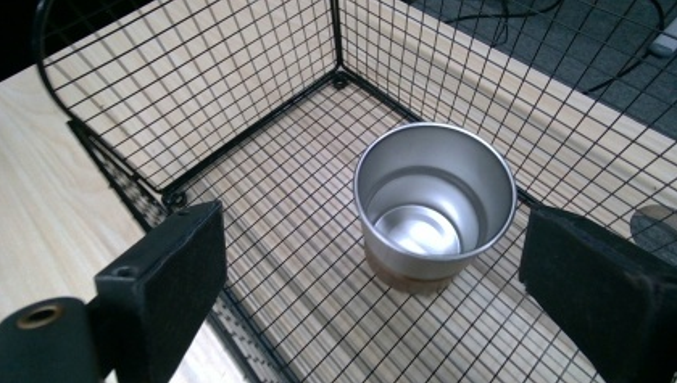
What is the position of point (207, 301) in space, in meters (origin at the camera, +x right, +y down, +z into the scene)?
(-0.031, 0.026, 0.082)

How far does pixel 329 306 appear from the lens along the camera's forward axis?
234mm

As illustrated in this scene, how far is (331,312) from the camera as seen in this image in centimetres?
23.2

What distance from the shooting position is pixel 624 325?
60 millimetres

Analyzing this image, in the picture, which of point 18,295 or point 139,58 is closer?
point 18,295

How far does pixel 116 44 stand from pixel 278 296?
1.158 feet

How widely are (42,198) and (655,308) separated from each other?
0.387 metres

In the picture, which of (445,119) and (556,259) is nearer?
(556,259)

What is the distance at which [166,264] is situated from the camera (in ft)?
0.206

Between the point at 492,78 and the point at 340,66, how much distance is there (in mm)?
140

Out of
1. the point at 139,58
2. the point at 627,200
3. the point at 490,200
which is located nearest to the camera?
the point at 490,200

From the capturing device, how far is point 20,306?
252mm

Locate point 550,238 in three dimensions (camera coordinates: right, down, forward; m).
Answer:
(0.050, 0.011, 0.081)

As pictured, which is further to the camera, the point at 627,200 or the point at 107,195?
the point at 107,195

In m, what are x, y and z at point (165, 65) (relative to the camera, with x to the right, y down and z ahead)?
(-0.183, -0.134, 0.369)

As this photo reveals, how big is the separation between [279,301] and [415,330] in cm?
9.1

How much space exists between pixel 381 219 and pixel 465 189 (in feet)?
0.211

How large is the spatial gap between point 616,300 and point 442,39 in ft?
1.100

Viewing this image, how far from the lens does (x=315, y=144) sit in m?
0.301

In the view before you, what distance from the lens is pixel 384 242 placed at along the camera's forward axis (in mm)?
157

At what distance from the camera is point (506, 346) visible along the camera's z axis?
21.4 cm

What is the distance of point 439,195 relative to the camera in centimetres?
23.6

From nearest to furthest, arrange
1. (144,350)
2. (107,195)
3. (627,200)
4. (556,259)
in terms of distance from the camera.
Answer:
(144,350), (556,259), (627,200), (107,195)
